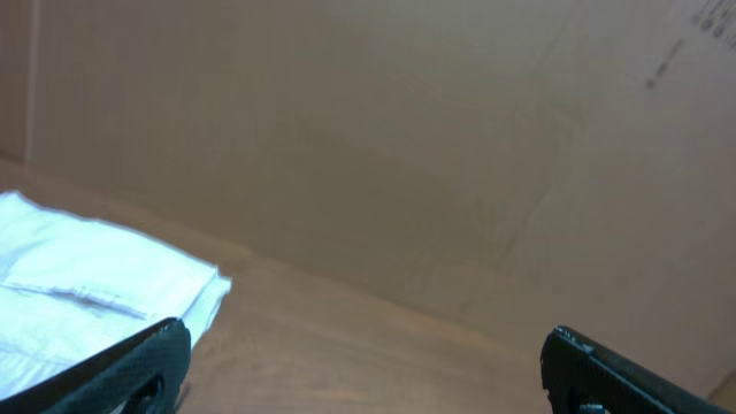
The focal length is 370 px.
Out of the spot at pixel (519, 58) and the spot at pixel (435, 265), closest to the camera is the spot at pixel (519, 58).
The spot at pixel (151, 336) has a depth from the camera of 8.0cm.
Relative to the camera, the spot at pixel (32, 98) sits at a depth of 55.3cm.
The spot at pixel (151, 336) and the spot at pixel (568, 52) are 65.3cm apart.
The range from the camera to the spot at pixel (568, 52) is 56.4cm.
